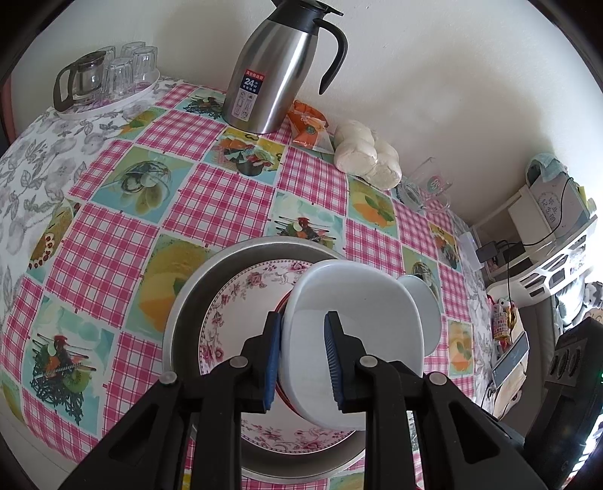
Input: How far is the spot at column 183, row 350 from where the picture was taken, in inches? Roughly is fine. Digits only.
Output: 6
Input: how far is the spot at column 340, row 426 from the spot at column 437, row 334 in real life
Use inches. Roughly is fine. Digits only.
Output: 10
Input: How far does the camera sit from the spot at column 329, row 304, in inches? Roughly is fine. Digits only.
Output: 7
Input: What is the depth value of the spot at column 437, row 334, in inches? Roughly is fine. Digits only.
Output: 11
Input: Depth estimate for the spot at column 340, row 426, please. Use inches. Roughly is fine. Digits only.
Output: 4
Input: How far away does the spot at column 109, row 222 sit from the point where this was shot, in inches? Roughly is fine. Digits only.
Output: 8
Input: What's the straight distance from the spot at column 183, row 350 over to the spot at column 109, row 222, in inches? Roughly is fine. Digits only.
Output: 8
